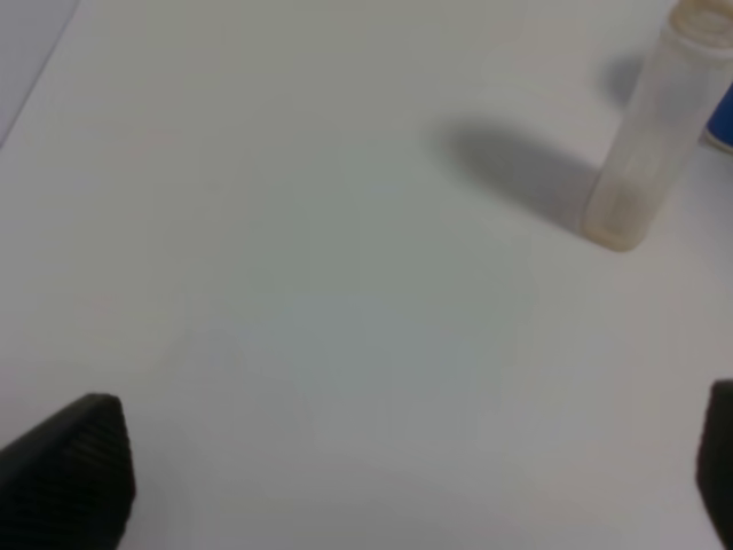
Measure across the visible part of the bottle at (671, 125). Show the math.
True size ≈ 4.1 cm
Endpoints: (629, 104), (698, 139)
Apparent size = √((698 − 629)² + (139 − 104)²) = 77 px
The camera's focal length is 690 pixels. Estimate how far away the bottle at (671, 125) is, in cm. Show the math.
Distance = focal length × true size ÷ apparent size = 690 × 4.1 ÷ 77 = 36.7 cm
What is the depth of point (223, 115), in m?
0.499
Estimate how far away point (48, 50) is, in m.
0.532
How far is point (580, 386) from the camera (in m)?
0.376
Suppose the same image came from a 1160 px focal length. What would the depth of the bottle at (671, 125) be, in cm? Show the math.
Distance = focal length × true size ÷ apparent size = 1160 × 4.1 ÷ 77 = 61.8 cm
